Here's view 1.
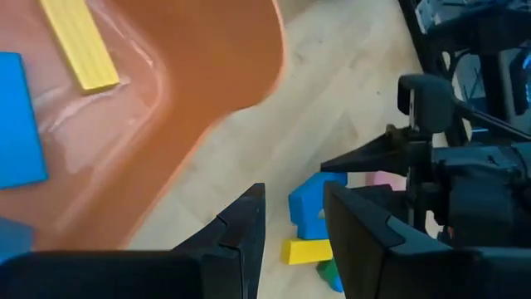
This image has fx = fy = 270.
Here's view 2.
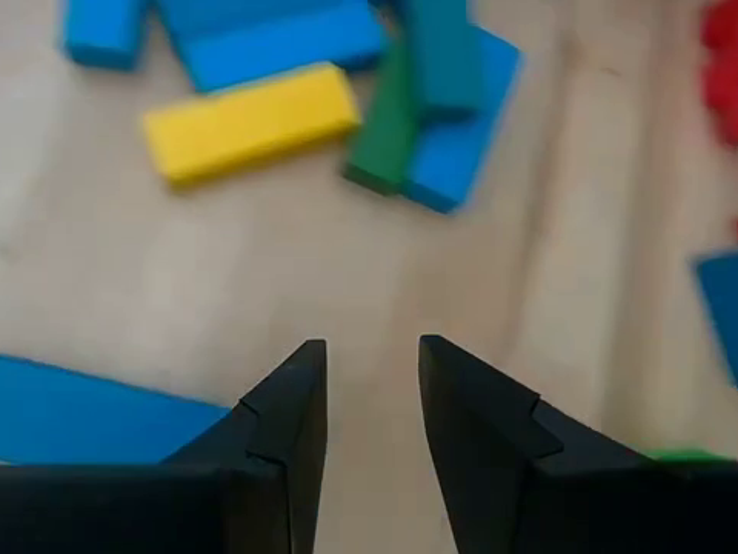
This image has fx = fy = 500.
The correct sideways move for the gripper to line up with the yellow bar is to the left.
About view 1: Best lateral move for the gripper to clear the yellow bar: right.
